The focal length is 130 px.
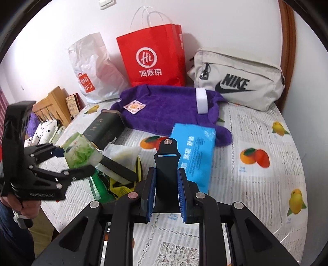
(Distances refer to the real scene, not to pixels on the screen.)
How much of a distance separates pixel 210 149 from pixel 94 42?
54.0cm

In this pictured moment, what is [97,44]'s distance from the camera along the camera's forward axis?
0.33 metres

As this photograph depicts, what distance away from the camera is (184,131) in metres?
0.25

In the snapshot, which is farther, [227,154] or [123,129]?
[123,129]

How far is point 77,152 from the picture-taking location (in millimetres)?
163

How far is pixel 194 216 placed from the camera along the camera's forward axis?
0.06 m

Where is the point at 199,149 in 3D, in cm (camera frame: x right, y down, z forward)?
(5.6, 1.8, 21.2)

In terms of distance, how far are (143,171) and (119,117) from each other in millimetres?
172

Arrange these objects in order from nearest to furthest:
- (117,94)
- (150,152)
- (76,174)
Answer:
(76,174) → (150,152) → (117,94)

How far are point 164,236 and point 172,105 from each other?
37.3 centimetres

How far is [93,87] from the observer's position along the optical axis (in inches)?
17.40

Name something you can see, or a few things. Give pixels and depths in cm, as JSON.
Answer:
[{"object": "stiff black strap", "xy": [167, 162], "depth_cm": 12.2}]

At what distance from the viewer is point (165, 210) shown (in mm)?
103

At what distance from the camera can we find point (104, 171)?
20.7cm

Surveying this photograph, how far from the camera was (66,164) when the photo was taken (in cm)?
30.8

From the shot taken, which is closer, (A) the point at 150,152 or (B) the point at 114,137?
(A) the point at 150,152

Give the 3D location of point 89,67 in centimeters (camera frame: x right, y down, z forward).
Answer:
(-30.7, -28.7, 37.5)

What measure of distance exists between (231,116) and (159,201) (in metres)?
0.34
